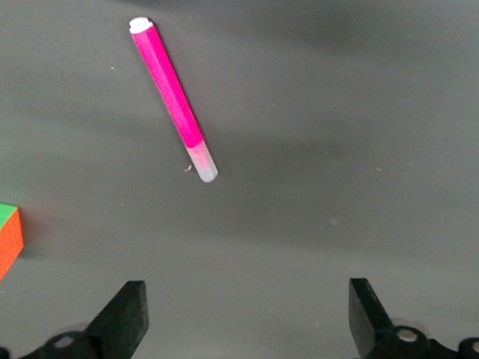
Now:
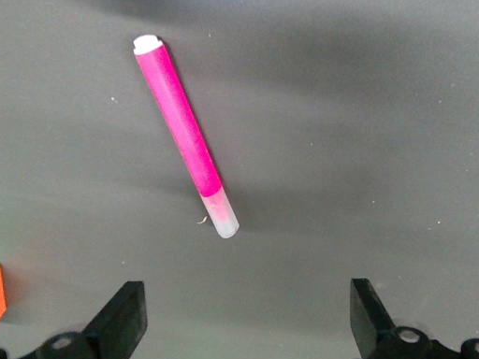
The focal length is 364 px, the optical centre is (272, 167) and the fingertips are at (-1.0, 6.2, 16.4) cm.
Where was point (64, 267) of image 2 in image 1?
[72, 210]
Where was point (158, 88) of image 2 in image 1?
[150, 60]
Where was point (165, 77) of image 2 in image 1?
[155, 51]
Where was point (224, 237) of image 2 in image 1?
[206, 182]
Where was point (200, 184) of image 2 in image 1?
[185, 138]
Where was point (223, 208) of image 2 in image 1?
[204, 158]
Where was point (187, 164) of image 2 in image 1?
[174, 121]
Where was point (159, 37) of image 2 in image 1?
[150, 19]
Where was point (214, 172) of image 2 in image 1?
[197, 129]
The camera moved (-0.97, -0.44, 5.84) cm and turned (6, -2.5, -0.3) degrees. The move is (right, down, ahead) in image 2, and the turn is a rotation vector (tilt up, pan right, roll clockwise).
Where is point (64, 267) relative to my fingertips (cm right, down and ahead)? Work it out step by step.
In image 1: (72, 210)
Lens distortion: small
With the camera's turn undone = (72, 210) rotated by (-6, 2.5, 0.3) degrees = (89, 247)
Shift in x = 89 - 64 = 25 px
Pixels from centre = 89 - 272 = -183 px
Depth = (focal length × move right - pixels from centre × move ahead) / shift = (364 × (-0.97) - (-183) × 5.84) / 25 = (-353.08 - (-1068.72)) / 25 = 715.64 / 25 = 28.6 cm
Right of the camera ≈ -16.5 cm
Down from the camera ≈ 8.0 cm
From the fingertips = (right, down, depth) - fingertips = (-16.5, 8.0, 28.6) - (-1.0, 6.2, 16.4) = (-15.5, 1.8, 12.2) cm
Between the fingers? no
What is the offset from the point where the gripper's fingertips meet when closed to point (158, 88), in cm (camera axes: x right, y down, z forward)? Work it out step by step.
In image 1: (150, 60)
Lens distortion: small
With the camera's turn undone = (150, 60) rotated by (-6, 2.5, 0.3) degrees = (171, 101)
Shift in x = 171 - 158 = 13 px
Pixels from centre = 171 - 272 = -101 px
Depth = (focal length × move right - pixels from centre × move ahead) / shift = (364 × (-0.97) - (-101) × 5.84) / 13 = (-353.08 - (-589.84)) / 13 = 236.76 / 13 = 18.2 cm
Right of the camera = (x - centre x) × depth / focal length = (158 - 272) × 18.2 / 364 = -5.7 cm
Down from the camera = (y - centre y) × depth / focal length = (88 - 167) × 18.2 / 364 = -3.9 cm
From the fingertips = (right, down, depth) - fingertips = (-5.7, -3.9, 18.2) - (-1.0, 6.2, 16.4) = (-4.7, -10.1, 1.8) cm
Between the fingers? no
